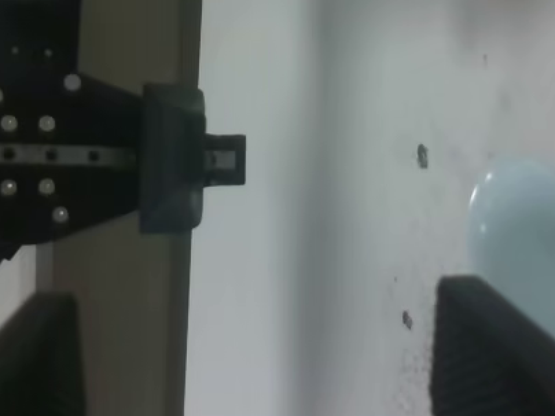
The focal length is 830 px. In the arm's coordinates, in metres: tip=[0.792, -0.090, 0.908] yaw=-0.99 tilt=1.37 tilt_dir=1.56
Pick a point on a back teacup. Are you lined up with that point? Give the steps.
Back teacup: at (554, 246)
Spot straight below the gripper: right of the image
Gap right in the image ≈ -0.104 m
Gap up in the image ≈ 0.013 m
Image right, in the arm's axes = (cos(yaw), sin(yaw)) = (cos(-0.99), sin(-0.99)) = (0.549, -0.836)
Image up, in the arm's axes = (-sin(yaw), cos(yaw)) = (0.836, 0.549)
Move = gap right × image right + gap up × image up = -0.104 × (0.549, -0.836) + 0.013 × (0.836, 0.549) = (-0.046, 0.094) m
Goal = tip + move = (0.792, -0.090) + (-0.046, 0.094) = (0.746, 0.004) m
Distance to move = √((-0.046)² + 0.094²) = 0.105 m
Lined up (within 0.02 m)? 0.105 ≥ 0.02, so no
